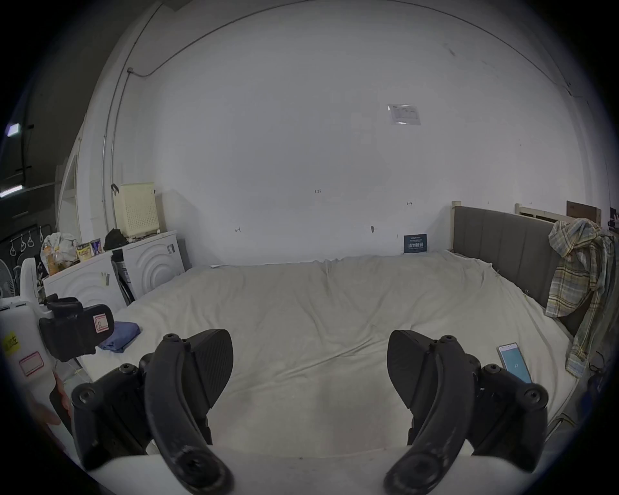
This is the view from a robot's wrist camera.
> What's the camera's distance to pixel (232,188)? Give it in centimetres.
127 centimetres
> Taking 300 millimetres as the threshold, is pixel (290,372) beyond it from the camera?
Yes
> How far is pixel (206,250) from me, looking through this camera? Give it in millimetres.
1445 millimetres
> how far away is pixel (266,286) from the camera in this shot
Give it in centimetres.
88 centimetres
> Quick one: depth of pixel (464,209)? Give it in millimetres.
832 millimetres
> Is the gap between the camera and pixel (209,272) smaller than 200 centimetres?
Yes
